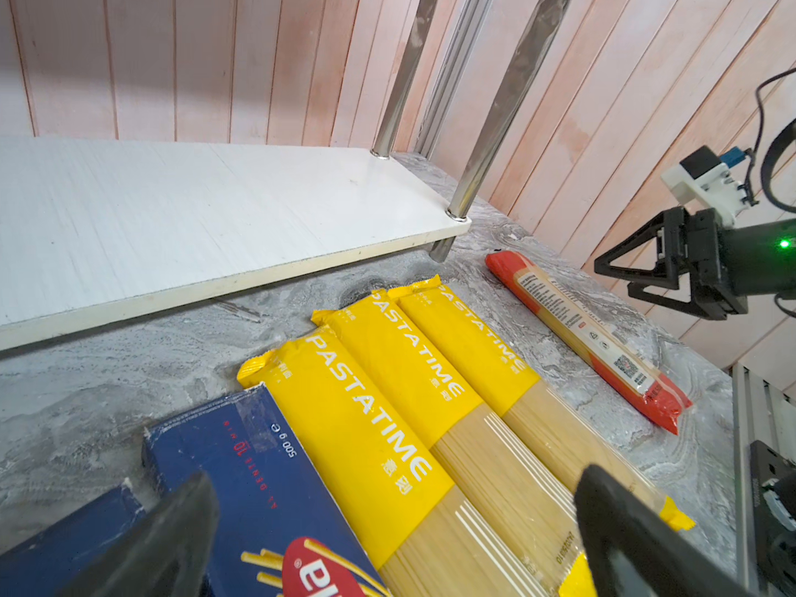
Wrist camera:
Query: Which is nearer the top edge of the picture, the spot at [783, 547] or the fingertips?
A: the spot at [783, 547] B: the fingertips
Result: B
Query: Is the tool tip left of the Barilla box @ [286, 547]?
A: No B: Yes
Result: A
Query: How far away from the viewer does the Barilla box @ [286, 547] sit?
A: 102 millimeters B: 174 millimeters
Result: B
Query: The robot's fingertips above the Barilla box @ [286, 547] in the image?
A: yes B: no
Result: A
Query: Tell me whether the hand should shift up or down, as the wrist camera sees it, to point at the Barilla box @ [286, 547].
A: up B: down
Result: B
